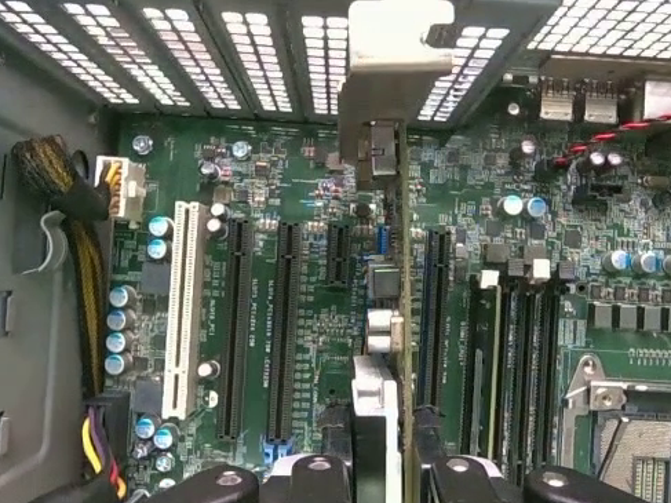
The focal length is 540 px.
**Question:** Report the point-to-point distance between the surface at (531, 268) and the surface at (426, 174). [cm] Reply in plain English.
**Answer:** The distance separating the surface at (531, 268) and the surface at (426, 174) is roughly 6 centimeters.

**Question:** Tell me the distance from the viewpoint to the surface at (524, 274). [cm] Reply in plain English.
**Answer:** The estimated depth of the surface at (524, 274) from the camera is 21 centimeters.

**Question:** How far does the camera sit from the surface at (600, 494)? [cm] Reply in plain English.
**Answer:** The distance between the lens and the surface at (600, 494) is 9 centimeters.

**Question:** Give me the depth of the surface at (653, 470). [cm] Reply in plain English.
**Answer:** The distance between the lens and the surface at (653, 470) is 22 centimeters.

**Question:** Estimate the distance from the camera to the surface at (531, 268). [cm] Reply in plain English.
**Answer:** Relative to the camera, the surface at (531, 268) sits at a depth of 21 centimeters.

